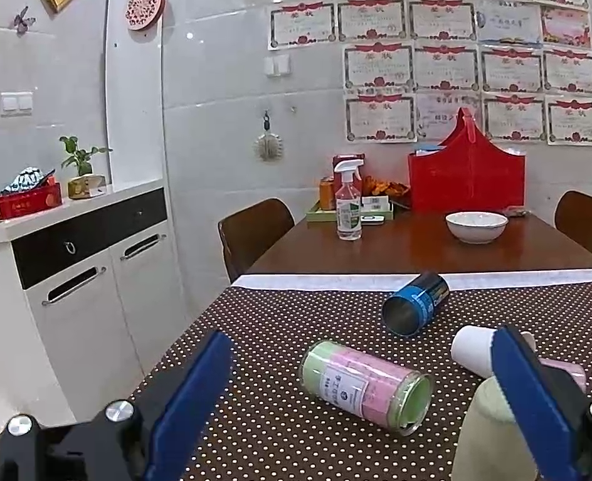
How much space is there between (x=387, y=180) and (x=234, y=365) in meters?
1.15

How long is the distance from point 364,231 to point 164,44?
1.29m

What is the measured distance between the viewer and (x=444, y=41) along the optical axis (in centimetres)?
127.3

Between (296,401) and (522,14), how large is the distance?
1.57 meters

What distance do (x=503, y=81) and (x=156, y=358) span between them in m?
1.83

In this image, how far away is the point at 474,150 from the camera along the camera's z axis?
1.18 m

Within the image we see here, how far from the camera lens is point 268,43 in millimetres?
1451

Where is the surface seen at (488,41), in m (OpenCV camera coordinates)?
(0.724, -0.782, 1.223)

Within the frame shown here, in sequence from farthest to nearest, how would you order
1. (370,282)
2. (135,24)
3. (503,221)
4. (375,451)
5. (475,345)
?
(135,24)
(503,221)
(370,282)
(475,345)
(375,451)

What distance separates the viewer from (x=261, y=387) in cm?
45.2

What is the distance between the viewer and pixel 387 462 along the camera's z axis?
313 millimetres

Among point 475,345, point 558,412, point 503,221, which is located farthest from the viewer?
point 503,221

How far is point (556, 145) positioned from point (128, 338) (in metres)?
1.87

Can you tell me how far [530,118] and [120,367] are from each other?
73.45 inches

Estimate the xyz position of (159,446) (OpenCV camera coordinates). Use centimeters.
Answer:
(-3.1, 4.4, 7.2)

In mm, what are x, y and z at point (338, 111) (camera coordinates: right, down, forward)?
(158, -506, 1456)

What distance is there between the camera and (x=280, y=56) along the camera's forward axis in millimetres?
1455

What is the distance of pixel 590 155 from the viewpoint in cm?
122.3

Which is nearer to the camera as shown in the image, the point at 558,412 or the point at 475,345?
the point at 558,412

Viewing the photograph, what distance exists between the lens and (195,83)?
5.155 ft

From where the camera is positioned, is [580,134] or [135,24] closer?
[580,134]

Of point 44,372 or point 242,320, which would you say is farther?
point 44,372

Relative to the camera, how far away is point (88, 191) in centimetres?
125.0
